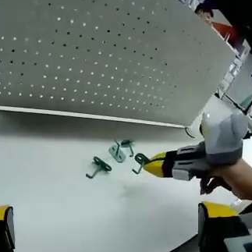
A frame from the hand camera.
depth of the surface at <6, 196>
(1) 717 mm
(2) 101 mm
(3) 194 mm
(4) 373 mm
3
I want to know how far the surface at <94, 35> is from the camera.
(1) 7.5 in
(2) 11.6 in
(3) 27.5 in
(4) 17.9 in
2
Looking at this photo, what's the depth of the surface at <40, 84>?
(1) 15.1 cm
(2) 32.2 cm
2
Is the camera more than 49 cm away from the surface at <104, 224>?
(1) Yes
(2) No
2
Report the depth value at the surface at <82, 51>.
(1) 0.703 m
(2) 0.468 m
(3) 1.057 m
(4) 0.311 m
4
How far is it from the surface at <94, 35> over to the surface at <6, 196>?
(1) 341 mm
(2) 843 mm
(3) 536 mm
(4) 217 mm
1
